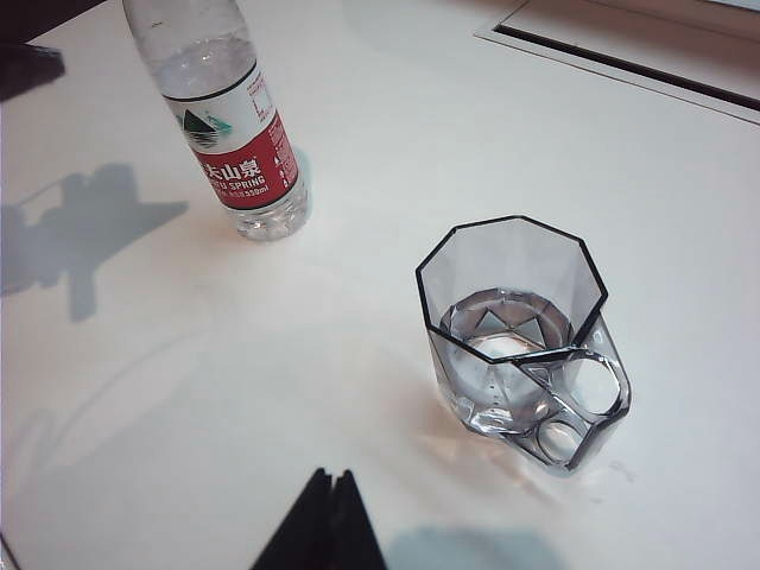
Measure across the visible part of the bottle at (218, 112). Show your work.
Real size ~ 5.7 cm
Endpoints: (180, 127), (268, 93)
Size in the image = sqrt((268 - 180)**2 + (127 - 93)**2) = 94 px
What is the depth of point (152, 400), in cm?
34.2
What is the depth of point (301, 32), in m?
0.603
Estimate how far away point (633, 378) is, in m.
0.308
